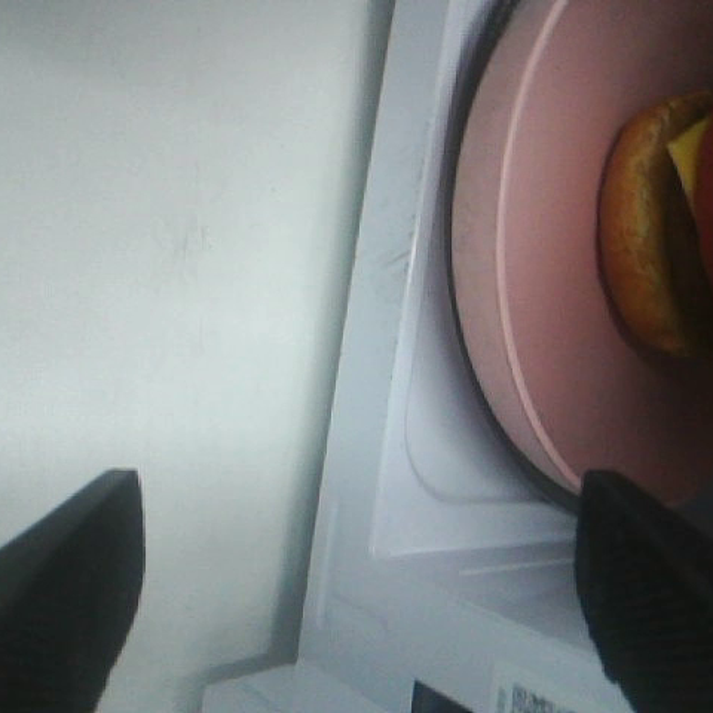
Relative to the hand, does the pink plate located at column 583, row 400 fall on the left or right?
right

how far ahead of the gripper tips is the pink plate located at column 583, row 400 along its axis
about 5.5 in

